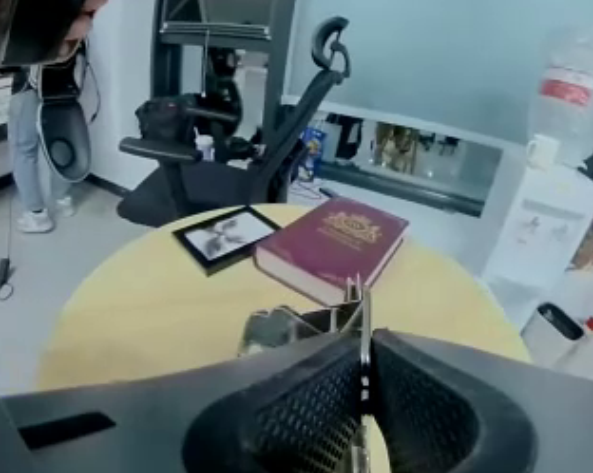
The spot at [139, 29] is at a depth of 57 inches.
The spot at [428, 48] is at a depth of 42 inches.
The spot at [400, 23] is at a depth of 42 inches.
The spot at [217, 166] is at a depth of 52 inches.
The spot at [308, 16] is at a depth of 49 inches.
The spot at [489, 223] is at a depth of 36 inches.
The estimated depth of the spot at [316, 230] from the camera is 17 inches.
